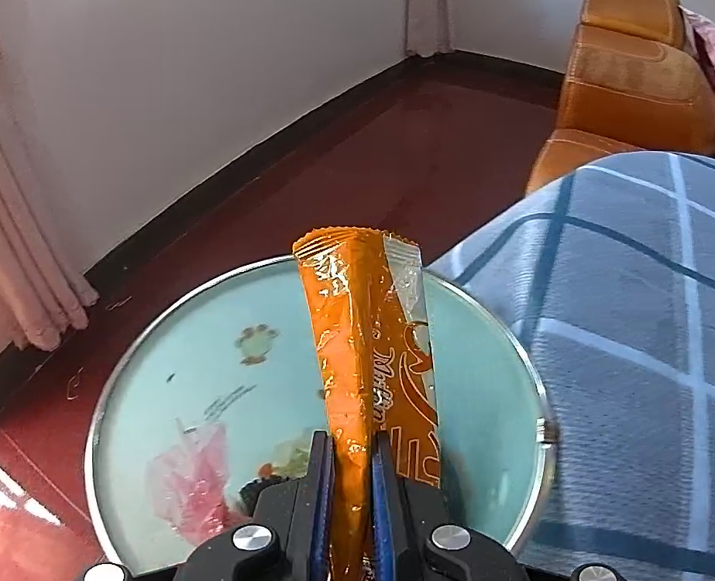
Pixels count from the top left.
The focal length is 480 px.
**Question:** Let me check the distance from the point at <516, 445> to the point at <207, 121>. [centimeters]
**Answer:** 133.1 cm.

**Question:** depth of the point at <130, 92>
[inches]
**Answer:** 39.8 in.

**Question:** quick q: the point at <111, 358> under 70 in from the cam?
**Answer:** Yes.

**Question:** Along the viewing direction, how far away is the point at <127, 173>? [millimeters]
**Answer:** 1095 mm.

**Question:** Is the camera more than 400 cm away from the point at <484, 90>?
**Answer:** No.

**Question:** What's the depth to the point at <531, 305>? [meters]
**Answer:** 0.248 m.

